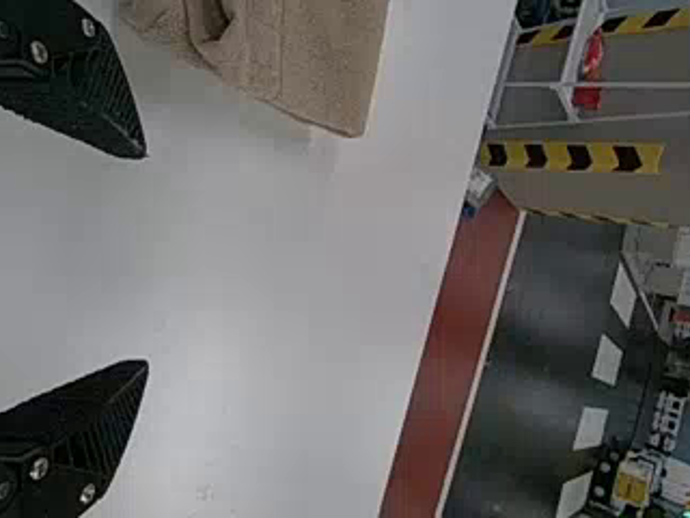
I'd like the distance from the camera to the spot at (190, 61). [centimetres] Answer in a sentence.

The depth of the spot at (190, 61) is 30.1 centimetres.

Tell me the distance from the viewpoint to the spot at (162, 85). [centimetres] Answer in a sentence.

From where the picture was taken, the spot at (162, 85) is about 30.2 centimetres away.

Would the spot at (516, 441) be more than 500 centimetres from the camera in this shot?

no

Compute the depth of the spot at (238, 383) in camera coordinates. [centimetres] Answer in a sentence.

The range from the camera to the spot at (238, 383) is 39.7 centimetres.

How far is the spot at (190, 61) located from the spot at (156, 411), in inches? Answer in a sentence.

Measured in 3D, the distance from the spot at (190, 61) to the spot at (156, 411) is 9.8 inches.

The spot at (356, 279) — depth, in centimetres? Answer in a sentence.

The camera sees the spot at (356, 279) at a depth of 50.2 centimetres.

